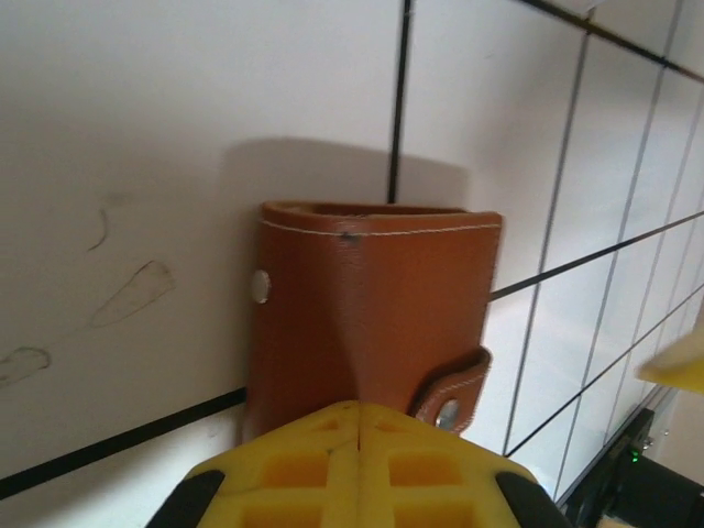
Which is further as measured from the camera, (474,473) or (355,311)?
(355,311)

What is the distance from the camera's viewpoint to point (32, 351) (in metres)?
0.069

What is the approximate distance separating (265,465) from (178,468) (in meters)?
0.037

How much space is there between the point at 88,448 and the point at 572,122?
7.48 inches

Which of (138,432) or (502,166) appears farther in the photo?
(502,166)

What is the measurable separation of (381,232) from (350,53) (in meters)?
0.042

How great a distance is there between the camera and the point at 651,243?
30.6cm

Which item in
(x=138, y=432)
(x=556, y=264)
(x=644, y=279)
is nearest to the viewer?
(x=138, y=432)

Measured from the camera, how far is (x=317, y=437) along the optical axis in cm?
7.4

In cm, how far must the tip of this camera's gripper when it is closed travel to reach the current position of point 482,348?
5.0

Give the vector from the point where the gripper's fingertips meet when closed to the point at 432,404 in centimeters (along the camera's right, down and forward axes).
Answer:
(1.9, 0.0, 1.3)

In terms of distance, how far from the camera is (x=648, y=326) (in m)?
0.376

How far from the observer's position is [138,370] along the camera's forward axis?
0.082m

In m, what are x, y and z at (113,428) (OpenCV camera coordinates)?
(-0.045, 0.031, 0.081)

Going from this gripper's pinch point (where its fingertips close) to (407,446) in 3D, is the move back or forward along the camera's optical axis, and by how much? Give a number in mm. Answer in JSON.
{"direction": "back", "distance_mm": 23}

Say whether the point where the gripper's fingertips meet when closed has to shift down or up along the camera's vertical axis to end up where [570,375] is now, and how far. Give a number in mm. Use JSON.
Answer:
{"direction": "down", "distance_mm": 32}

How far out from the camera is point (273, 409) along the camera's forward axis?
0.089 meters

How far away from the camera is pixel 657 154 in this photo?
26.0cm

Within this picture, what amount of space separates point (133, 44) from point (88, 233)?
1.21 inches

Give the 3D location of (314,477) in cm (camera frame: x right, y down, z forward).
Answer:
(-0.6, 3.5, 7.1)

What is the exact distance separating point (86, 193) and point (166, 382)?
0.039 m

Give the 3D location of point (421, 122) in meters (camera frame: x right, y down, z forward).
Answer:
(0.019, -0.038, 0.115)

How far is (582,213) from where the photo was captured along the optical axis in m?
0.206

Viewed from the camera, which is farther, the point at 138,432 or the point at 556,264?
the point at 556,264

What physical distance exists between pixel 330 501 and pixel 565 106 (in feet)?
0.548

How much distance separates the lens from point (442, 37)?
0.112m

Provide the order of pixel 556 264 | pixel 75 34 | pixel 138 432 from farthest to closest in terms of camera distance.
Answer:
pixel 556 264 → pixel 138 432 → pixel 75 34
